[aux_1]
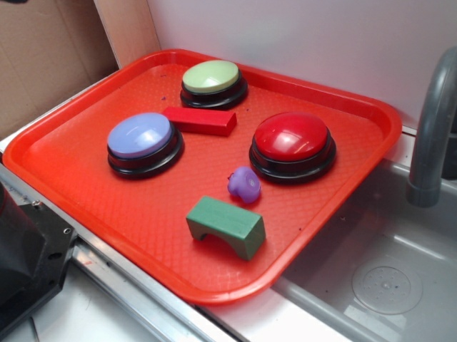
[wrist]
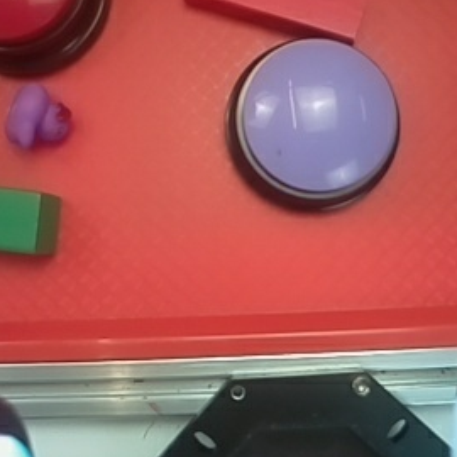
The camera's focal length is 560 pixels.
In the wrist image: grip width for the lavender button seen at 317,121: 78 millimetres
